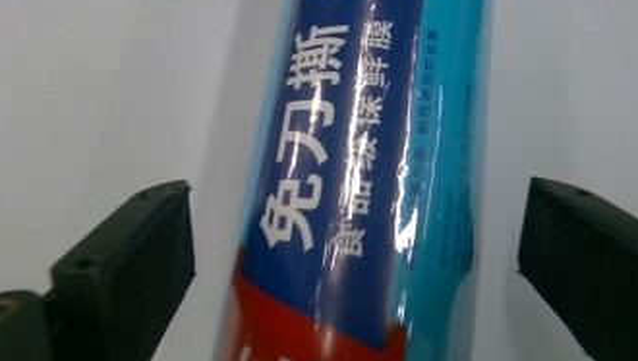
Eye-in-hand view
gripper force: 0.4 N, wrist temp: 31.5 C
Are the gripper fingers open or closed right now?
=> They're open, with a gap between them.
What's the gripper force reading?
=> The gripper force reads 0.4 N.
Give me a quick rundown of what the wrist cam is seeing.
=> A shiny plastic-wrapped package in blue, light blue and red, with white Chinese text, lies on a plain pale surface. A dark gripper finger shows on each side of it.
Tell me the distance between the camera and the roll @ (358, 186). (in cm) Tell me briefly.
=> Approximately 8.3 cm.
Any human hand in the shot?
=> No, none visible.
